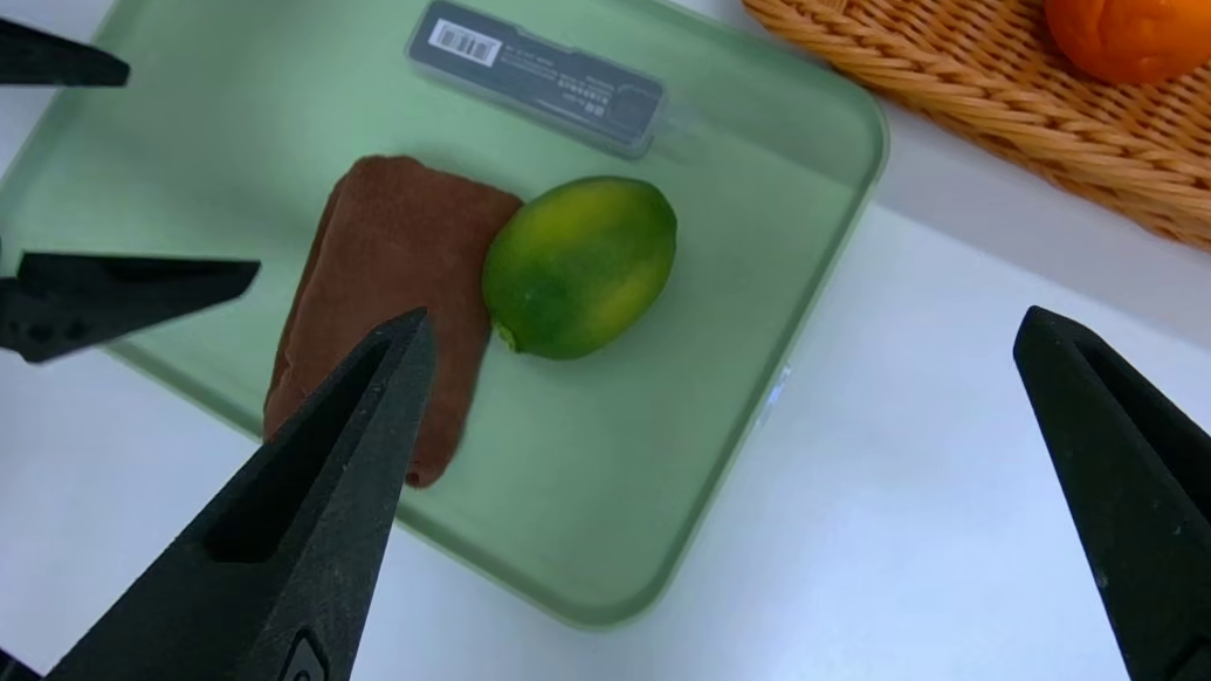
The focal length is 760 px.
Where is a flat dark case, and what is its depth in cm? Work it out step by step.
Position in the image: (541, 75)
Endpoints: (417, 27), (654, 124)
Apparent span = √((654 − 417)² + (124 − 27)²) = 256 px
Physical span ≈ 12.5 cm
Depth = focal length × physical span ÷ apparent span = 760 × 12.5 ÷ 256 = 37.1 cm
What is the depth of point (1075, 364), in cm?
10.1
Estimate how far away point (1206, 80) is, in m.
0.330
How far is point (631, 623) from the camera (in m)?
0.323
